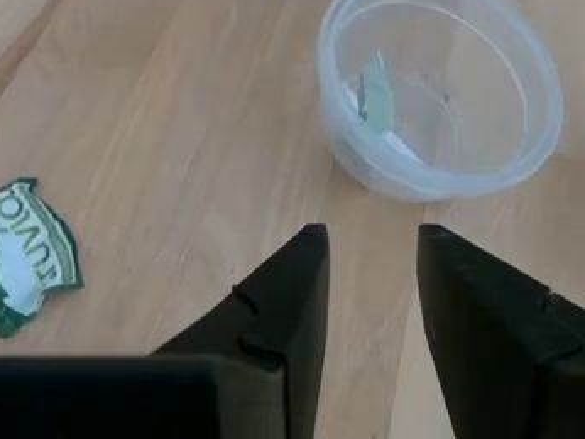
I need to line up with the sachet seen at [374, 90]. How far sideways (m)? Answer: Maybe 0.011 m to the right.
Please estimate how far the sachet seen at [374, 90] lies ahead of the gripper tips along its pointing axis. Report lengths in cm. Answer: Roughly 11.3 cm ahead of the tips.
